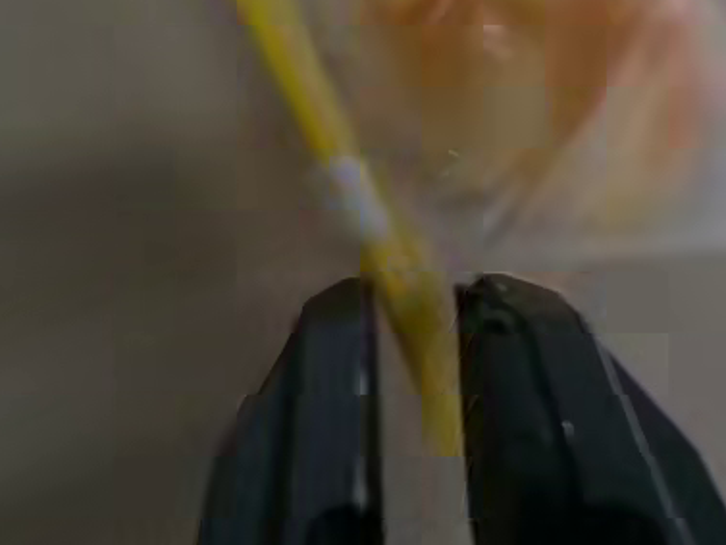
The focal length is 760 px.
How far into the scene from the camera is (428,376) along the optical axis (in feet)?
0.315

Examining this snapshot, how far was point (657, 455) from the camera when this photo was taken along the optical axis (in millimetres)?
66

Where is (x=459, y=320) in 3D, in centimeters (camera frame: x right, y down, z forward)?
(1.1, 0.5, 8.5)

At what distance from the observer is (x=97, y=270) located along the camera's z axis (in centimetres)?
10.6

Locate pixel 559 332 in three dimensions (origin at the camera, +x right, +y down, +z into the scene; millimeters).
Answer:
(20, 6, 76)

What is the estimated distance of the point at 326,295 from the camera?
3.27 inches

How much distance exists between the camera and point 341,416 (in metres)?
0.068

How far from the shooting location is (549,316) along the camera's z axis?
7.9 centimetres

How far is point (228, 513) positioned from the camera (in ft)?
0.207

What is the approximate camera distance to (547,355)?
0.238 ft

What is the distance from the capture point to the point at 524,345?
7.5cm
